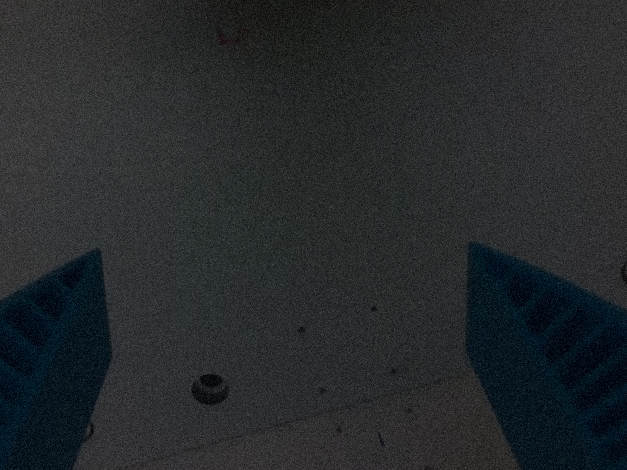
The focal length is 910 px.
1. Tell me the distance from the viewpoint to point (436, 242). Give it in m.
0.467 meters
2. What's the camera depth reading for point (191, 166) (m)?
0.439 meters
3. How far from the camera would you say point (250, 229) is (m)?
0.457 meters
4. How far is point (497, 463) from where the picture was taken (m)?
0.533 meters
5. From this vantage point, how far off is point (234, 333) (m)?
0.484 meters
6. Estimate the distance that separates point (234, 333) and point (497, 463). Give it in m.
0.173 meters
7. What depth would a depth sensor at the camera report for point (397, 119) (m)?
0.435 meters
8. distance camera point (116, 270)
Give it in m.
0.463 meters
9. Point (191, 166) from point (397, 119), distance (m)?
0.101 meters
